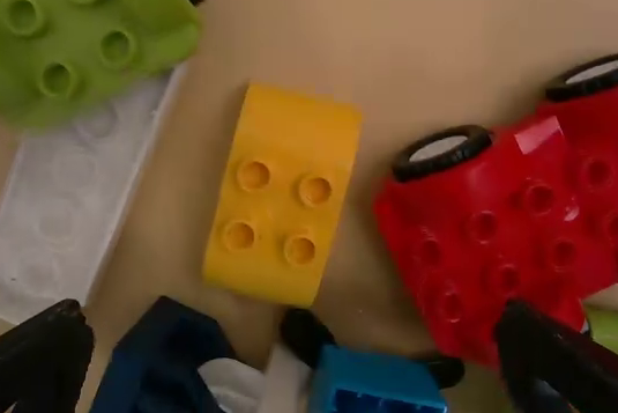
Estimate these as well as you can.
Operator: If a scanner swept across the photo starting from its left edge, which would it reach first, the yellow four-stud block at [284, 194] or the light blue brick at [377, 395]?
Robot: The yellow four-stud block
Operator: If the yellow four-stud block at [284, 194] were stacked directly on top of the light blue brick at [377, 395], which way would the yellow four-stud block at [284, 194] have to shift sideways in the image: right or left?
Robot: Right
Operator: Sweeping a ruler's edge top-to-bottom across the picture, which object does it meet first, the yellow four-stud block at [284, 194] or the light blue brick at [377, 395]?
Robot: The yellow four-stud block
Operator: Which half of the photo, left or right, would you crop off to get rid of the part of the white plate at [72, 194]?
Robot: Left
